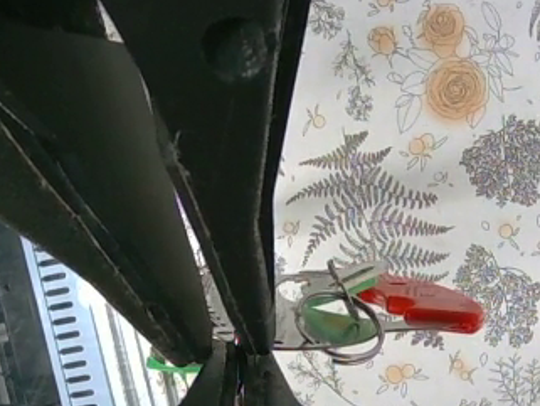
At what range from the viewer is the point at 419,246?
44.7 centimetres

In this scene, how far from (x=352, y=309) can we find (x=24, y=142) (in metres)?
0.101

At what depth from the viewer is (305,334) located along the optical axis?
0.156 meters

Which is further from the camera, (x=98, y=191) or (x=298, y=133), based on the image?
(x=298, y=133)

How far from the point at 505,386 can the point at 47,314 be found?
32.7cm

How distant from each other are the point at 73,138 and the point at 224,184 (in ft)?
0.073

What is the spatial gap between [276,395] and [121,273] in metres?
0.032

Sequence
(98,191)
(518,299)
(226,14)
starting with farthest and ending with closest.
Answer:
(518,299)
(98,191)
(226,14)

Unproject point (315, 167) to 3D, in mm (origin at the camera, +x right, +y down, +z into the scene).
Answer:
(30, -23, 451)

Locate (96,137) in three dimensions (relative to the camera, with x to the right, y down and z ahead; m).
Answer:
(-0.027, -0.010, 0.101)

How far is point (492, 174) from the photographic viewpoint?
0.442 metres

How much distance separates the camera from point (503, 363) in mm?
444

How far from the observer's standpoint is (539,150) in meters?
0.439

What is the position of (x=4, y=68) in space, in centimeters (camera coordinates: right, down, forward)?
(-3.1, -1.6, 7.7)

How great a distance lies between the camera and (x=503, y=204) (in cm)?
44.1

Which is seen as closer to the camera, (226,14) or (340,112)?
(226,14)

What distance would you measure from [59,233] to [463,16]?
0.395 meters

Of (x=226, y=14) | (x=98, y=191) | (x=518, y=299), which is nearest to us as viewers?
(x=226, y=14)

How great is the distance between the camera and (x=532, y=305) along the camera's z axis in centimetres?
44.2

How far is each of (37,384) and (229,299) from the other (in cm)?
41.0

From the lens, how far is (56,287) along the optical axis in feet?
1.536

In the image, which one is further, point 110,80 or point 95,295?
point 95,295

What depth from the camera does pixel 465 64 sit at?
1.447ft
